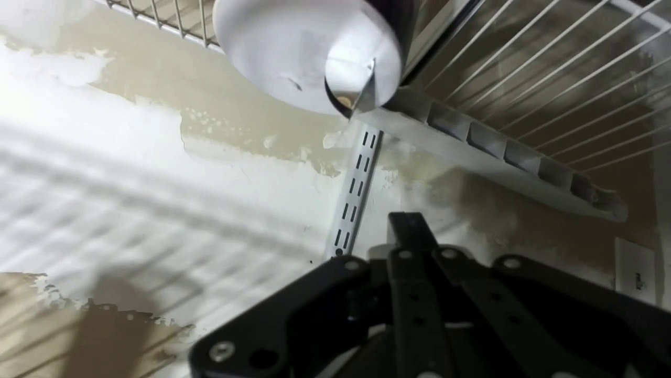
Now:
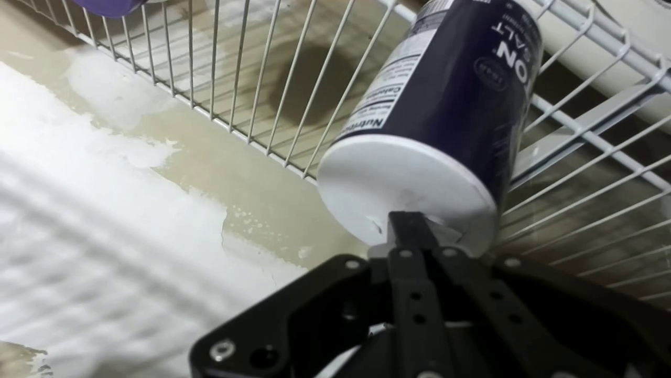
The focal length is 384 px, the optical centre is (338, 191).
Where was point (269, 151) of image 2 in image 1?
[207, 42]
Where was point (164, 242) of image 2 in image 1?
[126, 156]
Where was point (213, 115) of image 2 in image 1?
[135, 12]
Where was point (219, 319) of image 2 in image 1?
[200, 217]
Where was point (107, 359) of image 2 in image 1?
[105, 269]
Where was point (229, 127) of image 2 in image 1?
[156, 22]
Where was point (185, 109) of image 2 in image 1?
[105, 11]
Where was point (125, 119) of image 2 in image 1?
[42, 35]
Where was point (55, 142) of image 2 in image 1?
out of view
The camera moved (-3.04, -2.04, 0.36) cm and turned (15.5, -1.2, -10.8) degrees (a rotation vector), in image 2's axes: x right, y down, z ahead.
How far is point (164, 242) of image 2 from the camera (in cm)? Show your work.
In image 1: (126, 156)
Lens distortion: small
Corrected for the turn = (126, 156) rotated by (-15.5, 1.2, 10.8) degrees = (137, 222)
Shift in x = 137 - 164 = -27 px
Pixels from centre = 137 - 338 = -201 px
Depth = (focal length · move right - pixels from centre · move ahead) / shift = (384 · (-3.04) - (-201) · 0.36) / (-27) = (-1167.36 - (-72.36)) / (-27) = -1095 / (-27) = 40.6 cm
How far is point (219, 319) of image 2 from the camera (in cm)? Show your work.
In image 1: (200, 217)
Lens distortion: small
Corrected for the turn = (200, 217) rotated by (-15.5, 1.2, 10.8) degrees = (190, 297)
Shift in x = 190 - 219 = -29 px
Pixels from centre = 190 - 338 = -148 px
Depth = (focal length · move right - pixels from centre · move ahead) / shift = (384 · (-3.04) - (-148) · 0.36) / (-29) = (-1167.36 - (-53.28)) / (-29) = -1114.08 / (-29) = 38.4 cm
